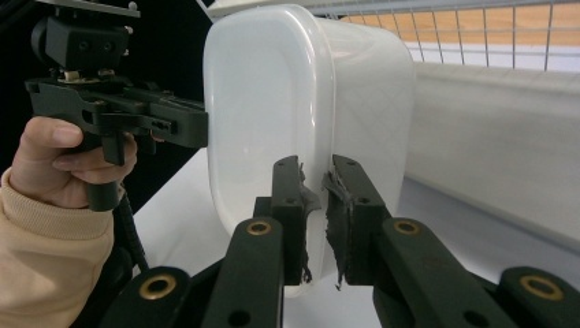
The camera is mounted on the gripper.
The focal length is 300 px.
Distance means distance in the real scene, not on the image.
> Please estimate how far the spot at pixel x=502, y=176 lies from the spot at pixel x=60, y=310. Tell me briefly.
My estimate is 17.0 inches.
> is the spot at pixel x=52, y=111 nearer to camera compared to the spot at pixel x=502, y=176
Reply YES or NO.
YES
> Is the spot at pixel x=60, y=310 in excess of 30 inches from the lens? Reply YES or NO.
NO
